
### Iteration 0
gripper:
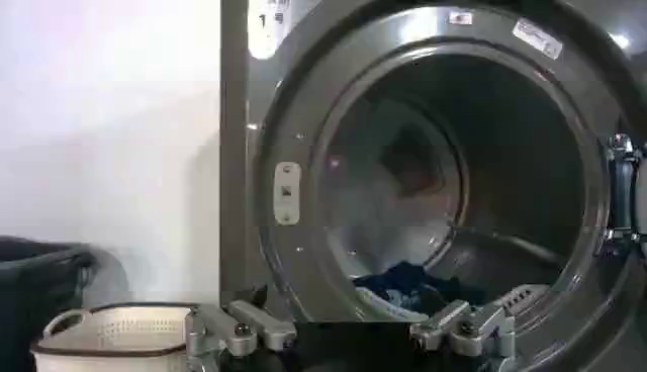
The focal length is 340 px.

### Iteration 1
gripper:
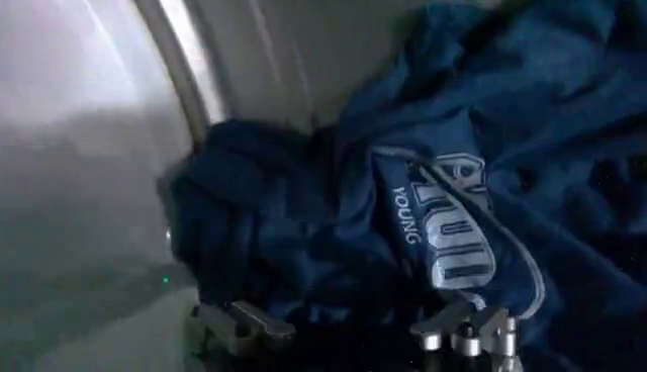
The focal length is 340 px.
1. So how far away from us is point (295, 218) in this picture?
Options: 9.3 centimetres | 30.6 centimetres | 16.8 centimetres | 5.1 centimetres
16.8 centimetres
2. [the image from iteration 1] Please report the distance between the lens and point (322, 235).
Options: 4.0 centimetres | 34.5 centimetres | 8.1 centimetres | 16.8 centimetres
16.8 centimetres
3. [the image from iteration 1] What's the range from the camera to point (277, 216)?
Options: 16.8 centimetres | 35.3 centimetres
16.8 centimetres
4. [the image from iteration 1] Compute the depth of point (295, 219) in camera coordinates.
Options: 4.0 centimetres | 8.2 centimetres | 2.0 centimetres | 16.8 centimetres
16.8 centimetres
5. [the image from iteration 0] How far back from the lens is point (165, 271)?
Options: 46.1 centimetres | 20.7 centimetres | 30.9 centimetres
20.7 centimetres
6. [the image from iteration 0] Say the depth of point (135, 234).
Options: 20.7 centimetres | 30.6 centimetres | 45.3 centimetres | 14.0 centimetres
20.7 centimetres
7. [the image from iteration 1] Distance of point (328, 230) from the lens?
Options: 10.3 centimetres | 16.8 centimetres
16.8 centimetres
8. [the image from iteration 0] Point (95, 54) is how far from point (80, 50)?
1.0 centimetres
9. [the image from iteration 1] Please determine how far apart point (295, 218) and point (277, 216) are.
0.9 centimetres
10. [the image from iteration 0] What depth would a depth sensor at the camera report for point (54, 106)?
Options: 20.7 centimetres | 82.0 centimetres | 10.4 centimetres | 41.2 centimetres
20.7 centimetres
